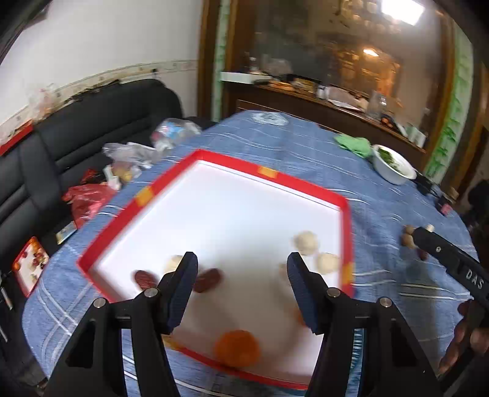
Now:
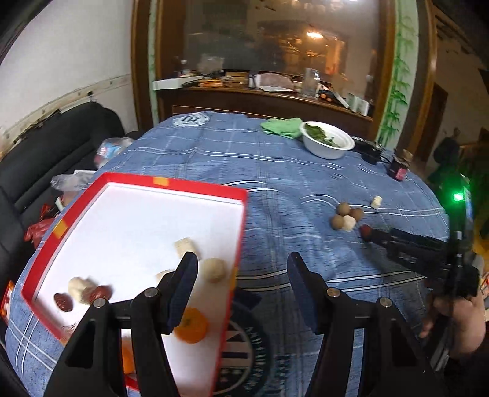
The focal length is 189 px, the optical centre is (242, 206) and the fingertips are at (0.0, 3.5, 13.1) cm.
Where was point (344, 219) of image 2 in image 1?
[410, 239]
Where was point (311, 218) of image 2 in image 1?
[391, 233]
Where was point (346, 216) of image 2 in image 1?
[411, 237]
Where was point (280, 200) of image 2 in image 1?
[370, 213]
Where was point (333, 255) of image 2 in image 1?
[405, 265]
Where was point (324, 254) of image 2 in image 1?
[399, 263]
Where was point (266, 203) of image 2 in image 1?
[359, 212]
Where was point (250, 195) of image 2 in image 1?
[347, 203]
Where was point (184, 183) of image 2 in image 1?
[290, 179]
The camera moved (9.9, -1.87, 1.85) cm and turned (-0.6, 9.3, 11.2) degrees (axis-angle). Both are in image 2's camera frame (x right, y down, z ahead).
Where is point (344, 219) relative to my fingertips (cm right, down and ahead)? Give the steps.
Same point in image 1: (410, 239)
Lens distortion: too large to triangulate
Depth ≈ 23.7 cm
Right of the camera ≈ 14.3 cm
Down from the camera ≈ 1.9 cm
From the fingertips = (right, down, depth) - fingertips = (14.3, 1.9, 23.7) - (0.0, 3.5, 13.1) = (14.3, -1.6, 10.6) cm
Between the fingers? no
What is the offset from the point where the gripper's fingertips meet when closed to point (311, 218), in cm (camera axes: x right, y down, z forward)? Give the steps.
Same point in image 1: (391, 233)
Lens distortion: too large to triangulate
Depth ≈ 22.8 cm
Right of the camera ≈ 8.8 cm
Down from the camera ≈ 1.6 cm
From the fingertips = (right, down, depth) - fingertips = (8.8, 1.6, 22.8) - (0.0, 3.5, 13.1) = (8.8, -1.9, 9.7) cm
Between the fingers? no
